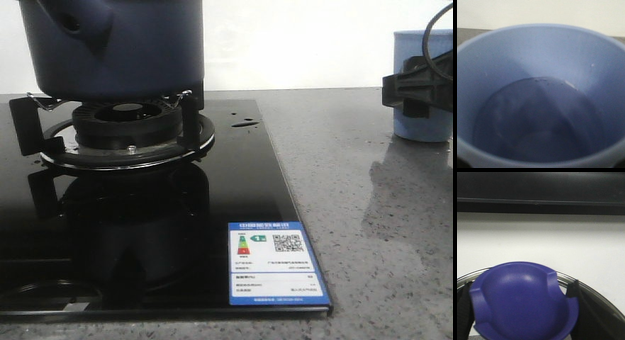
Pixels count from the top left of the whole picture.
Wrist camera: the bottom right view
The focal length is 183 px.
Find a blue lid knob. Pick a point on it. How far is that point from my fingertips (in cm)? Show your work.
Where the fingertips would meet: pixel (521, 295), depth ≈ 11.6 cm
Blue lid knob: pixel (522, 295), depth ≈ 11.5 cm
Forward = object depth - fingertip depth = 11.5 - 11.6 = -0.1 cm
Right of the fingertips ≈ 0.0 cm
Down from the fingertips ≈ 0.0 cm
Total distance = √(forward² + right² + down²) = √((-0.1)² + 0.0² + 0.0²) = 0.1 cm
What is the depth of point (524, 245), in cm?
39.6
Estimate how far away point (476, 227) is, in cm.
36.9
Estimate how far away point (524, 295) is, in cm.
11.4
